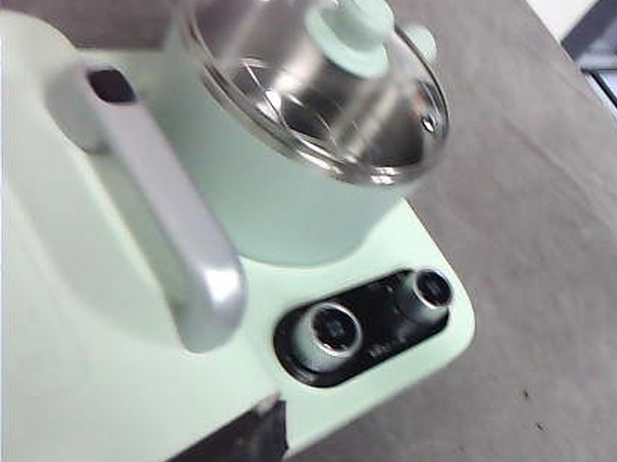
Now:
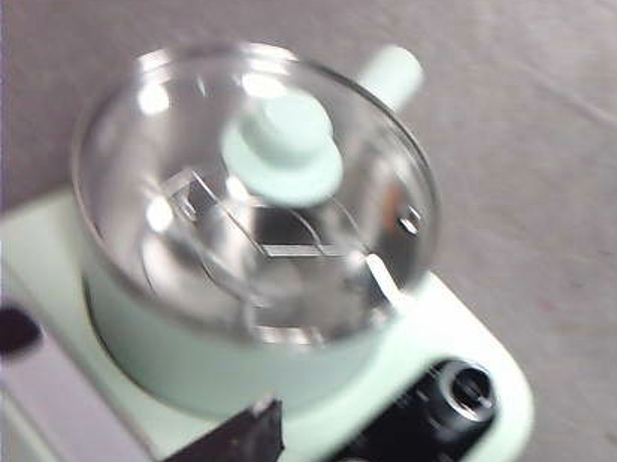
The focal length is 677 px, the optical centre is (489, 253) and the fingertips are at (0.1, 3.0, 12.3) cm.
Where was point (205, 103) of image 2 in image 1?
[287, 10]
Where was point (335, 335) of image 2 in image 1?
[349, 169]
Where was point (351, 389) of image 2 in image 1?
[334, 263]
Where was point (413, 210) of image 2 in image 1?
[432, 116]
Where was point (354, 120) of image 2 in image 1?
[395, 50]
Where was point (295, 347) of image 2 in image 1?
[318, 167]
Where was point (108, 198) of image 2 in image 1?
[211, 29]
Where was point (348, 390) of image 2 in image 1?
[332, 263]
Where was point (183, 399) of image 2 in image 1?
[213, 204]
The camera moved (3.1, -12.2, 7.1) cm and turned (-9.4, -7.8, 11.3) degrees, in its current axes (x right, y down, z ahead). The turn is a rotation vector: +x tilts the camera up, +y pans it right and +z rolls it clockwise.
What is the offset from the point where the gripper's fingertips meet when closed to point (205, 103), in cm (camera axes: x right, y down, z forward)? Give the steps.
Same point in image 1: (287, 10)
Lens distortion: small
Corrected for the turn = (287, 10) rotated by (9.4, 7.8, -11.3) degrees = (317, -74)
Shift in y = -74 - 103 = -177 px
Pixels from centre = -74 - 253 = -327 px
Depth = (focal length · move down - pixels from centre · move ahead) / shift = (677 · (-12.2) - (-327) · 7.1) / (-177) = (-8259.4 - (-2321.7)) / (-177) = -5937.7 / (-177) = 33.5 cm
Right of the camera = (x - centre x) · depth / focal length = (205 - 489) · 33.5 / 677 = -14.1 cm
Down from the camera = (y - centre y) · depth / focal length = (103 - 253) · 33.5 / 677 = -7.4 cm
From the fingertips = (right, down, depth) - fingertips = (-14.1, -7.4, 33.5) - (0.1, 3.0, 12.3) = (-14.2, -10.4, 21.2) cm
Is that point where the fingertips would close? no
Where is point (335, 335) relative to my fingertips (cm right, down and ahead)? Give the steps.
Same point in image 1: (349, 169)
Lens distortion: small
Corrected for the turn = (349, 169) rotated by (9.4, 7.8, -11.3) degrees = (415, 77)
Shift in y = 77 - 335 = -258 px
Pixels from centre = 77 - 253 = -176 px
Depth = (focal length · move down - pixels from centre · move ahead) / shift = (677 · (-12.2) - (-176) · 7.1) / (-258) = (-8259.4 - (-1249.6)) / (-258) = -7009.8 / (-258) = 27.2 cm
Right of the camera = (x - centre x) · depth / focal length = (335 - 489) · 27.2 / 677 = -6.2 cm
Down from the camera = (y - centre y) · depth / focal length = (335 - 253) · 27.2 / 677 = 3.3 cm
From the fingertips = (right, down, depth) - fingertips = (-6.2, 3.3, 27.2) - (0.1, 3.0, 12.3) = (-6.3, 0.3, 14.9) cm
Is that point where the fingertips would close? no
